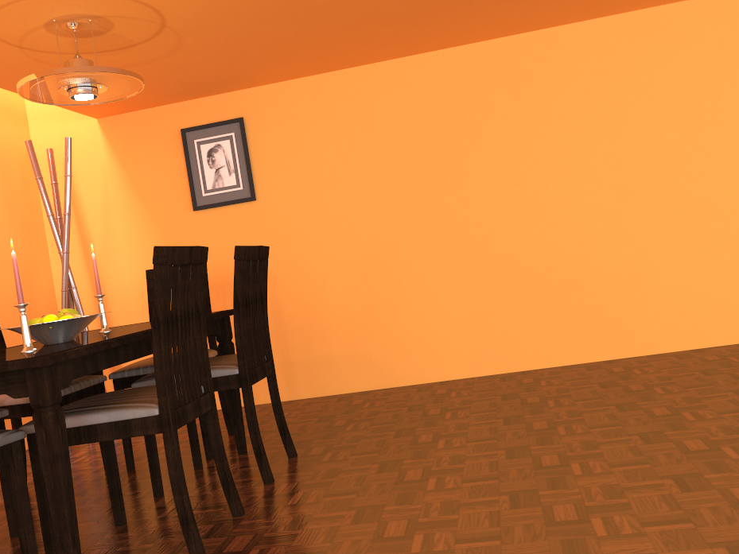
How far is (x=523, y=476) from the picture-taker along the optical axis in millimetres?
2027

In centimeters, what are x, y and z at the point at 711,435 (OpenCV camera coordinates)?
(103, 48, 212)

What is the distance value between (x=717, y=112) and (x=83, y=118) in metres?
3.37

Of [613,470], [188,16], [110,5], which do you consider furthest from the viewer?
[188,16]

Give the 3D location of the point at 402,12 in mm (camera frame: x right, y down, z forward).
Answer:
(140, -1133, 2999)

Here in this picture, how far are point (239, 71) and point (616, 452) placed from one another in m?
2.49

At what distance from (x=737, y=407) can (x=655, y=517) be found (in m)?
0.98

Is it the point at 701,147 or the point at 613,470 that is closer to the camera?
the point at 613,470

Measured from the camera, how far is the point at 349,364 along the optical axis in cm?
380

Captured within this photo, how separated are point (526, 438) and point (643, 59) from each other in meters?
2.12

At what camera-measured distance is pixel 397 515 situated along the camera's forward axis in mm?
1882

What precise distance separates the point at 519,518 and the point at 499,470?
386 millimetres

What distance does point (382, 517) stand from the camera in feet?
6.20

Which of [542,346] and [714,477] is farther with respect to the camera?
[542,346]

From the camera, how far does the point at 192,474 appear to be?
2.63 metres

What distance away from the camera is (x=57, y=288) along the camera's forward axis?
4.07m

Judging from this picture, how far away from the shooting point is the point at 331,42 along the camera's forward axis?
3.26 meters

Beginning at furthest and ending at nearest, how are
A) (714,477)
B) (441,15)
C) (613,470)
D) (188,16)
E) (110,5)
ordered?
1. (441,15)
2. (188,16)
3. (110,5)
4. (613,470)
5. (714,477)

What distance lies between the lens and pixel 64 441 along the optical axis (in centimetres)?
170

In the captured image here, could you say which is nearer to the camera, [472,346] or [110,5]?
[110,5]

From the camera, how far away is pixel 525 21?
3375 millimetres

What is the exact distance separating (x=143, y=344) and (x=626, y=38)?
108 inches

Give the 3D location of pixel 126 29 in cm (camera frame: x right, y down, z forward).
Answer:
(-94, -96, 273)
